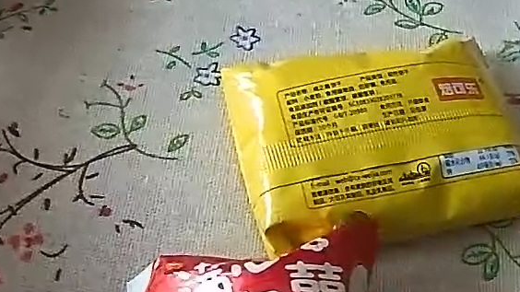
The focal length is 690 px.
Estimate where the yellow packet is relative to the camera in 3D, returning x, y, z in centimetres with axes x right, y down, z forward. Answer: (3.4, -0.4, 17.2)
